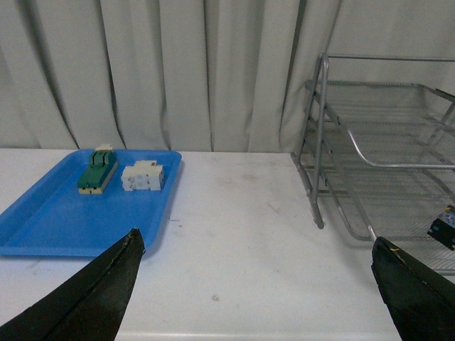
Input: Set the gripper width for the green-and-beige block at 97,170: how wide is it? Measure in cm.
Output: Best guess: 5.4 centimeters.
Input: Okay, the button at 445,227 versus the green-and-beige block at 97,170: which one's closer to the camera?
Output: The button is nearer.
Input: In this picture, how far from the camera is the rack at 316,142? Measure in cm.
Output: That's 51.0 centimeters.
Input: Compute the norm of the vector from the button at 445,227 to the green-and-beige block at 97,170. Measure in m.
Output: Roughly 0.597 meters in a straight line.
